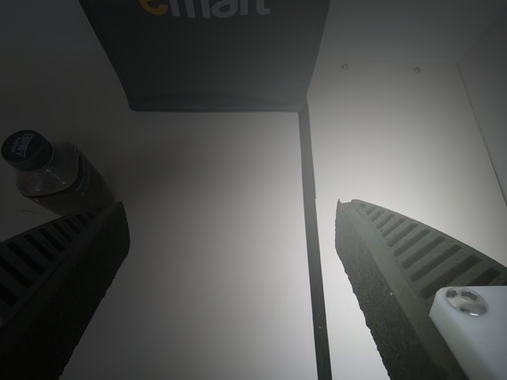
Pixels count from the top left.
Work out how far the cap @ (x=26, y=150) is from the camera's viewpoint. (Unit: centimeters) 29.8cm
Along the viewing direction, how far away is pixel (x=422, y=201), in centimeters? 47.7cm
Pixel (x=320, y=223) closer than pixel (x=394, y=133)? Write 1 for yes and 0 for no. 1
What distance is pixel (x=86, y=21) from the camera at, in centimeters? 52.1cm
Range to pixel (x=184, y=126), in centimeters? 51.4cm
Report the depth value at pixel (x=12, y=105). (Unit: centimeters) 51.8cm
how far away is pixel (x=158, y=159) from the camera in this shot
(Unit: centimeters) 48.7cm
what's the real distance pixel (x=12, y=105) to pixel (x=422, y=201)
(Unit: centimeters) 68.8cm
